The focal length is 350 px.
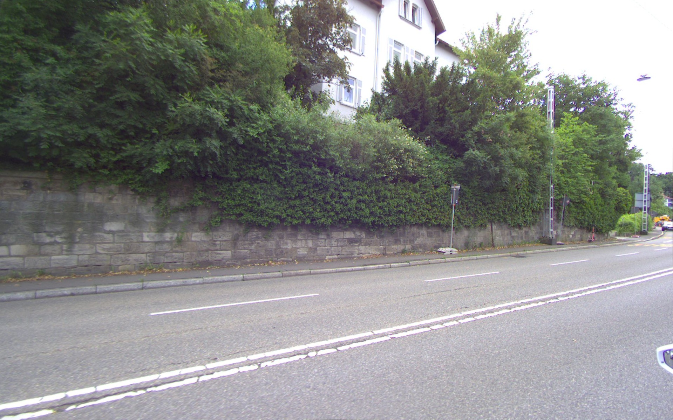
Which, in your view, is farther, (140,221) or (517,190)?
(517,190)

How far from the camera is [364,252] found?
1333 centimetres

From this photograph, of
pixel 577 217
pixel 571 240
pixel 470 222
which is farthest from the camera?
pixel 577 217

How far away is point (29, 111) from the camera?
24.5ft

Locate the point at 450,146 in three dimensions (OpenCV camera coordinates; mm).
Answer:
(5333, -3040, 16487)

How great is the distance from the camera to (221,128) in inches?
379

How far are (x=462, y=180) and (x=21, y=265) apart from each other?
15.8 metres

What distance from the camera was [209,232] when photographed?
10381mm

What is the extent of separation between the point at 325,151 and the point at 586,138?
68.5ft

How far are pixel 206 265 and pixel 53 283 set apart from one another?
3.49 metres

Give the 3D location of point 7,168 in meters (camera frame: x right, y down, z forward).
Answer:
(-7.81, -0.99, 8.13)

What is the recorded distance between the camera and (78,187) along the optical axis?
29.0ft

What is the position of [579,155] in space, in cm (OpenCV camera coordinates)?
(1588, -363, 2274)

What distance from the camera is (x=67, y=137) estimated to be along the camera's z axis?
8.10m

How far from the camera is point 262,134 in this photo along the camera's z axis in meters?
10.3

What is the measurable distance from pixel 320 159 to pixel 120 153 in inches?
229

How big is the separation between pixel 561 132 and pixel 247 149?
851 inches

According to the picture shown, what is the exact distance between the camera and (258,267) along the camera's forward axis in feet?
33.7

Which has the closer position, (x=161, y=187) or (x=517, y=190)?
(x=161, y=187)

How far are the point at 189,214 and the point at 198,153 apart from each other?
1.84 meters

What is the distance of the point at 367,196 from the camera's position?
12.9m

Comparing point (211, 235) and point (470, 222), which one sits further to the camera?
point (470, 222)

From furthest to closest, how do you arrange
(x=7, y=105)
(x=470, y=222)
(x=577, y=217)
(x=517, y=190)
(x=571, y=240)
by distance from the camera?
1. (x=577, y=217)
2. (x=571, y=240)
3. (x=517, y=190)
4. (x=470, y=222)
5. (x=7, y=105)
